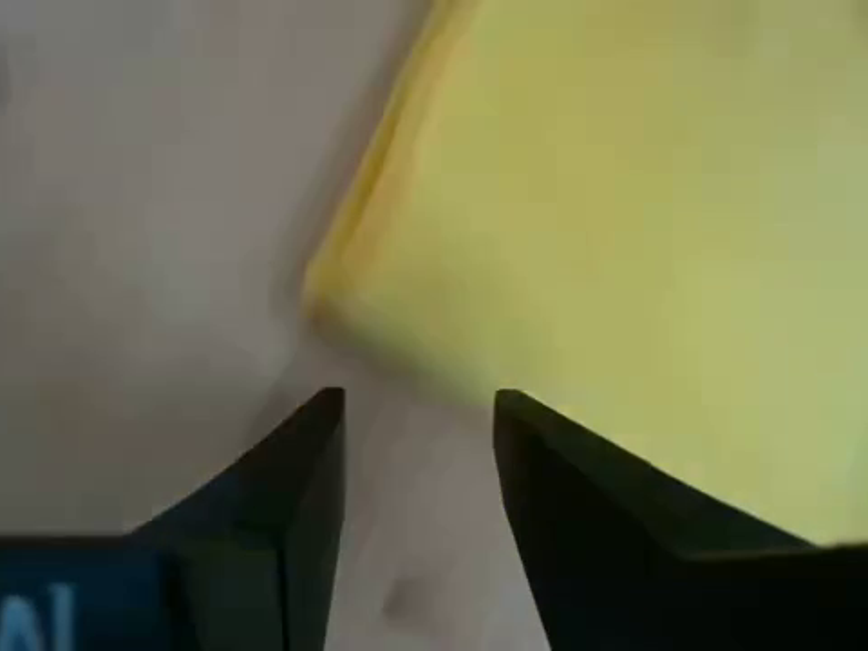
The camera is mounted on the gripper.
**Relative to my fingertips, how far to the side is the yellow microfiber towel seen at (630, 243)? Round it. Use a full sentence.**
The off-center distance of the yellow microfiber towel seen at (630, 243) from the gripper centerline is 7 cm right.

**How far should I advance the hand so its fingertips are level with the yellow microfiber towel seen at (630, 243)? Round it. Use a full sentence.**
Ignoring sideways offset, the yellow microfiber towel seen at (630, 243) is ahead of the fingertips along the gripper's axis by 7 cm.

